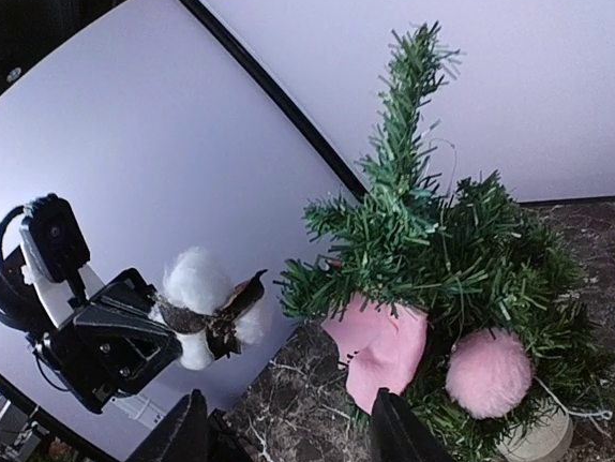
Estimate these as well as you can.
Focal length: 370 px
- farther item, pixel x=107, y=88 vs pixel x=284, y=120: pixel x=284, y=120
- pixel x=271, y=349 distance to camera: 92 cm
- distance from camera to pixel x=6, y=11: 175 cm
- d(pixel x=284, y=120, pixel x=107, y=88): 47 cm
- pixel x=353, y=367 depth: 21 cm
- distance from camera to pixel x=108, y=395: 21 cm
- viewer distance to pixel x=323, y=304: 19 cm
